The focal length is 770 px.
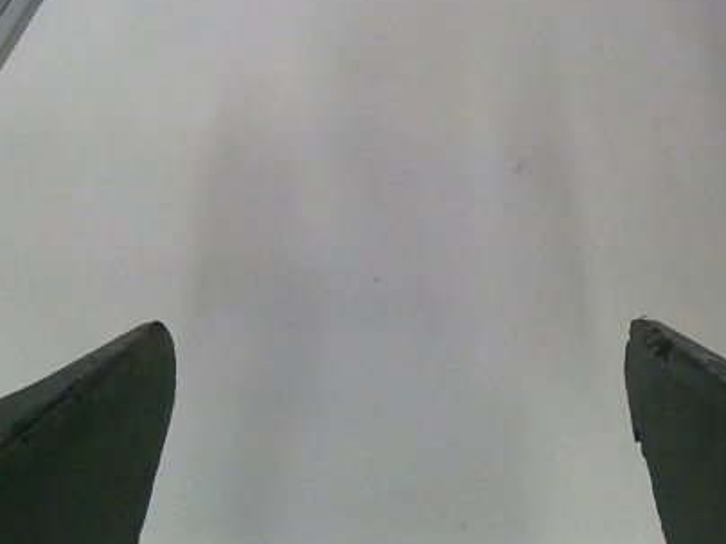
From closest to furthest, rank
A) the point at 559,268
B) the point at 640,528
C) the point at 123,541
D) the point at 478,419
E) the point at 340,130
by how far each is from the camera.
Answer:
the point at 123,541, the point at 640,528, the point at 478,419, the point at 559,268, the point at 340,130

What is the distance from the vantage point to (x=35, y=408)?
0.10 metres

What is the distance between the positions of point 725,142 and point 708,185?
1.07 inches

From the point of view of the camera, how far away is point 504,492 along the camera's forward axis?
9.48 inches

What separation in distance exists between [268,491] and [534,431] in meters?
0.09

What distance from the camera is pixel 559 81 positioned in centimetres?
34.4

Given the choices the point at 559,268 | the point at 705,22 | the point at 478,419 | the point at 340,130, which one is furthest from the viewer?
the point at 705,22

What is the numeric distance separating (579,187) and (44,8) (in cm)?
27.1

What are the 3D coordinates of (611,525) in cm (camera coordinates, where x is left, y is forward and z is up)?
(-7.6, 23.4, -7.8)

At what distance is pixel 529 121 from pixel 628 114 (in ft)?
0.15

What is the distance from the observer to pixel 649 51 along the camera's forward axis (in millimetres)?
356

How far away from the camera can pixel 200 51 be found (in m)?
0.36

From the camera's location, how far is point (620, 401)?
0.842 feet

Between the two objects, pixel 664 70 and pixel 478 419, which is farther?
pixel 664 70

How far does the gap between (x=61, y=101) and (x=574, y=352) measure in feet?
0.80

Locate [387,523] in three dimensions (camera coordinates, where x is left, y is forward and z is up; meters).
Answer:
(-0.008, 0.237, -0.076)

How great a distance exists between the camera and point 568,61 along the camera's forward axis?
0.35 meters

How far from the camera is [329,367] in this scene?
267mm

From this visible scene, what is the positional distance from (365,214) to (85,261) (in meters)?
0.11

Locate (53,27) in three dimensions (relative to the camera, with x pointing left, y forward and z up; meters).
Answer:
(0.147, 0.371, 0.116)

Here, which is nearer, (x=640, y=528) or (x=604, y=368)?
(x=640, y=528)

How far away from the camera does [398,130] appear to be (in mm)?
330

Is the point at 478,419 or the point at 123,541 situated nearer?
the point at 123,541
